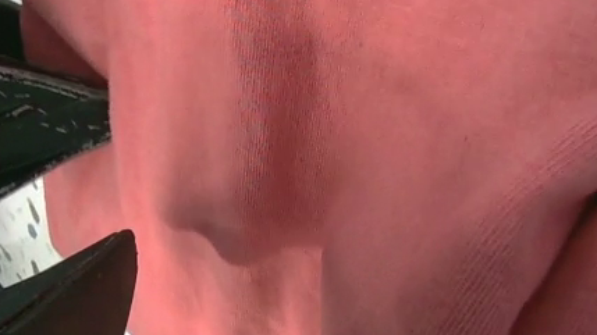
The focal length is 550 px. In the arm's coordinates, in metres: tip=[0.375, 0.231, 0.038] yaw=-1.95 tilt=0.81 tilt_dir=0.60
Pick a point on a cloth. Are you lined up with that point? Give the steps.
Cloth: at (411, 167)
Where the gripper would land, going straight down: (285, 245)
Offset right in the image ≈ 0.044 m
Offset up in the image ≈ 0.042 m
Image right, in the arm's axes = (cos(yaw), sin(yaw)) = (cos(-1.95), sin(-1.95)) = (-0.370, -0.929)
Image up, in the arm's axes = (-sin(yaw), cos(yaw)) = (0.929, -0.370)
Move = offset right × image right + offset up × image up = 0.044 × (-0.370, -0.929) + 0.042 × (0.929, -0.370) = (0.023, -0.056) m
New position = tip + move = (0.375, 0.231) + (0.023, -0.056) = (0.398, 0.175) m
Length of the move = √(0.023² + (-0.056)²) = 0.061 m
Lined up (within 0.02 m)? 0.061 ≥ 0.02, so no
